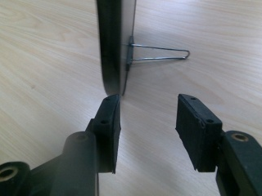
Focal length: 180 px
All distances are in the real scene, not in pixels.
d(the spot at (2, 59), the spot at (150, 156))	265 millimetres
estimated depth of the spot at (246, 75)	194 millimetres
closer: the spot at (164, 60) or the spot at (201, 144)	the spot at (201, 144)
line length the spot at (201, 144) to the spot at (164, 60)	165 millimetres
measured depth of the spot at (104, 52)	100 millimetres
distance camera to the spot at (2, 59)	270 millimetres
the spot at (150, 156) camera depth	155 millimetres
